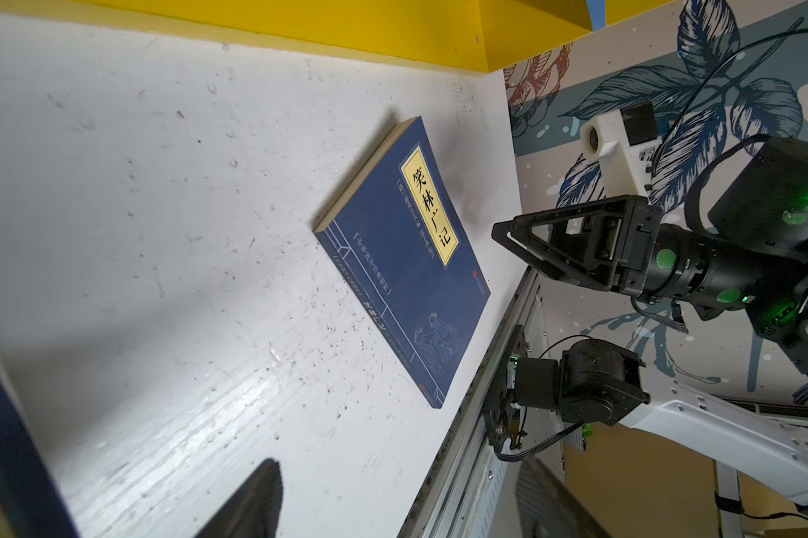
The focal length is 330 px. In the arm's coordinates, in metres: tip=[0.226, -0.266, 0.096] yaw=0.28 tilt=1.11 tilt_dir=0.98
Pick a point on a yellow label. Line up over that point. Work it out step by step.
Yellow label: pixel (414, 170)
Spot straight below the gripper: (224, 430)
Error right in the picture ≈ 0.124 m
Error up in the picture ≈ 0.152 m
Picture right, in the arm's axes = (cos(yaw), sin(yaw)) = (cos(0.28), sin(0.28)) = (0.961, 0.276)
Picture up, in the arm's axes = (-sin(yaw), cos(yaw)) = (-0.276, 0.961)
Move = error right × picture right + error up × picture up = 0.124 × (0.961, 0.276) + 0.152 × (-0.276, 0.961) = (0.077, 0.180) m
Target = tip + move = (0.226, -0.266) + (0.077, 0.180) = (0.303, -0.086) m
Distance to move = √(0.077² + 0.180²) = 0.196 m
Lined up before the move (within 0.02 m)? 0.196 ≥ 0.02, so no
